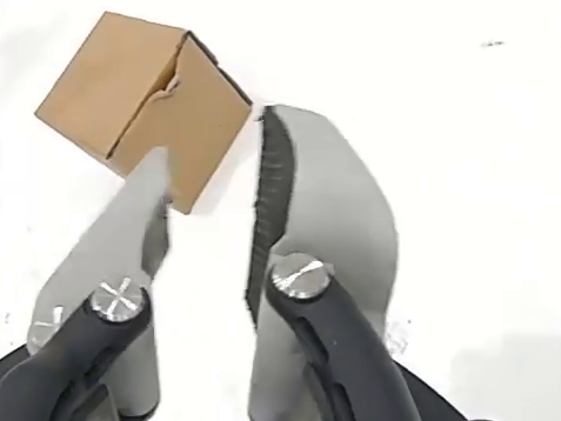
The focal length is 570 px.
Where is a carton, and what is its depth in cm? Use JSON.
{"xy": [145, 99], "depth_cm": 30.6}
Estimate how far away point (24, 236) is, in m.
0.433
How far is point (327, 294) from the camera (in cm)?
8.9
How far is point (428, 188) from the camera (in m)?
0.284
